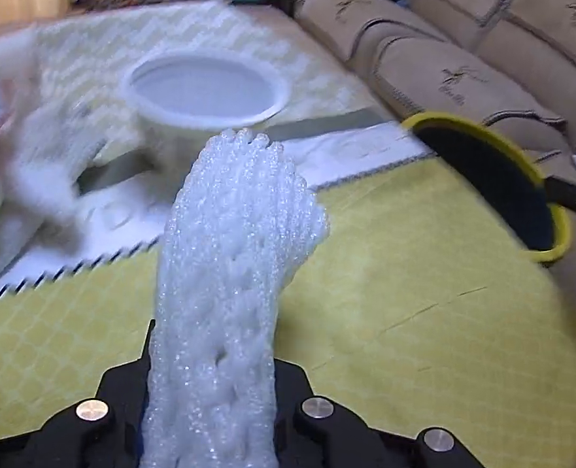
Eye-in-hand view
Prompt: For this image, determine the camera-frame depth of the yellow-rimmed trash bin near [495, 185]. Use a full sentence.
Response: The camera depth at the yellow-rimmed trash bin near [495, 185] is 491 mm.

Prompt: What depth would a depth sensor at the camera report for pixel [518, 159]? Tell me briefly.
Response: Pixel [518, 159] appears at a camera distance of 462 mm.

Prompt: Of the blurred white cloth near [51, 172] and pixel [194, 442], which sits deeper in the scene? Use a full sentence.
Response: Of the pair the blurred white cloth near [51, 172] and pixel [194, 442], the one farther out is the blurred white cloth near [51, 172].

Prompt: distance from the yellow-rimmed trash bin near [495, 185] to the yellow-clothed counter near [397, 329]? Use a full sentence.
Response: The actual distance between the yellow-rimmed trash bin near [495, 185] and the yellow-clothed counter near [397, 329] is close to 396 mm.

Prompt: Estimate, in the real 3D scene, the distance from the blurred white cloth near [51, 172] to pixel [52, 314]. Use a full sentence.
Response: distance from the blurred white cloth near [51, 172] to pixel [52, 314] is roughly 71 mm

